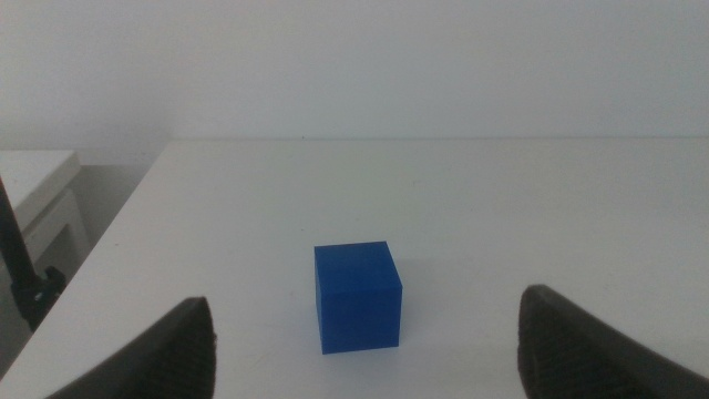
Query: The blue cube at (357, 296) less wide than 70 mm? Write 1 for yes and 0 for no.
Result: 1
